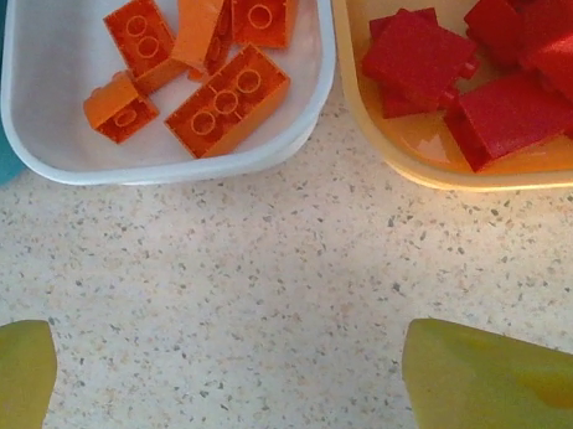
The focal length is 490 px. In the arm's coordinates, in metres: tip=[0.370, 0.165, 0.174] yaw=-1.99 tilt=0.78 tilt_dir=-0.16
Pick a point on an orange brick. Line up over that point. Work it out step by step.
Orange brick: pixel (220, 115)
Where the gripper would land: (306, 320)
Error right in the picture ~ -0.037 m
Error up in the picture ~ 0.103 m
Picture right, in the arm's axes = (cos(yaw), sin(yaw)) = (cos(-1.99), sin(-1.99)) = (-0.407, -0.913)
Picture up, in the arm's axes = (-sin(yaw), cos(yaw)) = (0.913, -0.407)
Move = error right * picture right + error up * picture up = -0.037 * (-0.407, -0.913) + 0.103 * (0.913, -0.407) = (0.109, -0.008) m
Target = tip + move = (0.370, 0.165) + (0.109, -0.008) = (0.479, 0.157) m
Distance to move = sqrt(0.109**2 + (-0.008)**2) = 0.109 m
Lined up before the move (within 0.02 m)? 0.109 >= 0.02, so no
